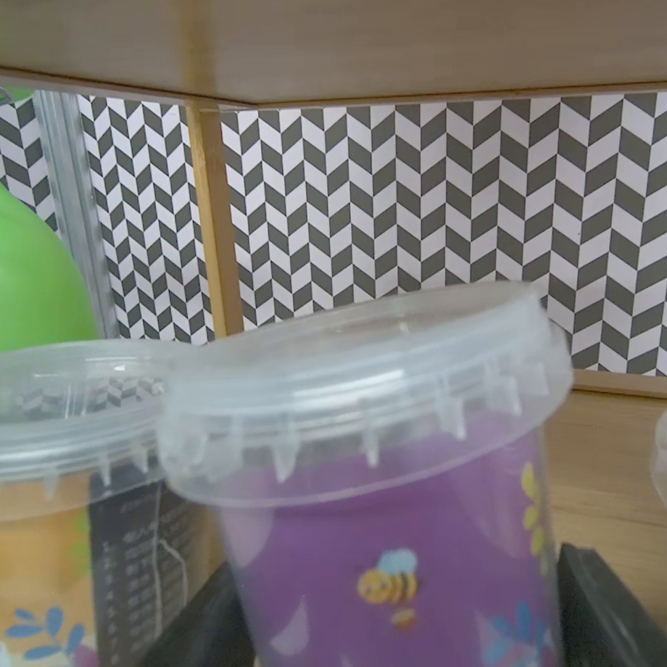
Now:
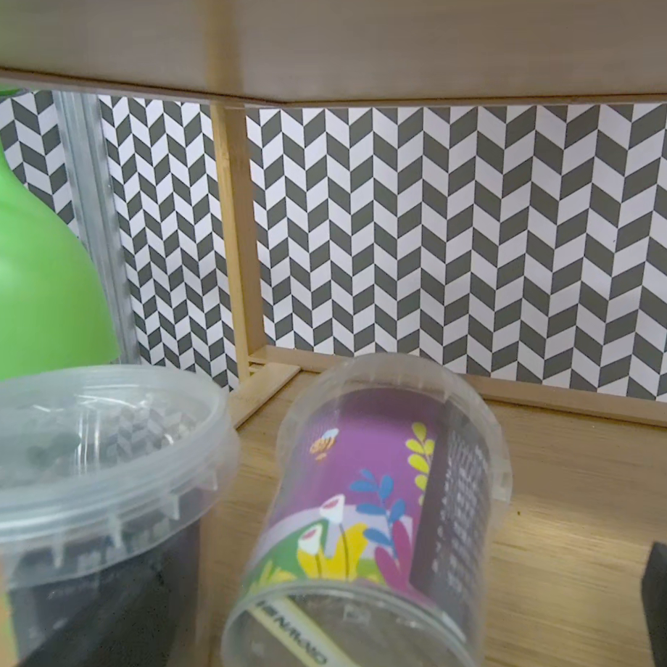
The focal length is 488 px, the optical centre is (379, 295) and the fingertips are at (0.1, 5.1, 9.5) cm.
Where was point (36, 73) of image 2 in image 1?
[22, 71]
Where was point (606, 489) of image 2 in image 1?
[557, 445]
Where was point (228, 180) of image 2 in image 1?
[204, 184]
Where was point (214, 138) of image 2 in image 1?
[191, 143]
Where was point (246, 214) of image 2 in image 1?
[223, 217]
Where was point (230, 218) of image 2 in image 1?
[207, 222]
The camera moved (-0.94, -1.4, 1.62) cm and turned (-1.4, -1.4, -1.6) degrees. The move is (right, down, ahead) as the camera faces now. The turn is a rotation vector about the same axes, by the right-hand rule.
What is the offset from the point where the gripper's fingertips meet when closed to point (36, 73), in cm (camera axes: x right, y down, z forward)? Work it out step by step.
Same point in image 1: (22, 71)
Lens distortion: small
With the camera's turn undone = (22, 71) rotated by (1.4, 1.4, 1.6) degrees = (42, 51)
Parallax in y = 51 - 73 = -22 px
Pixels from centre = 51 - 295 = -244 px
Depth = (focal length * move down - pixels from centre * move ahead) / parallax = (488 * (-1.4) - (-244) * 1.62) / (-22) = (-683.2 - (-395.28)) / (-22) = -287.92 / (-22) = 13.1 cm
Right of the camera ≈ -9.3 cm
Down from the camera ≈ -5.6 cm
Offset = (right, down, depth) - fingertips = (-9.3, -5.6, 13.1) - (0.1, 5.1, 9.5) = (-9.4, -10.7, 3.6) cm
Between the fingers? no
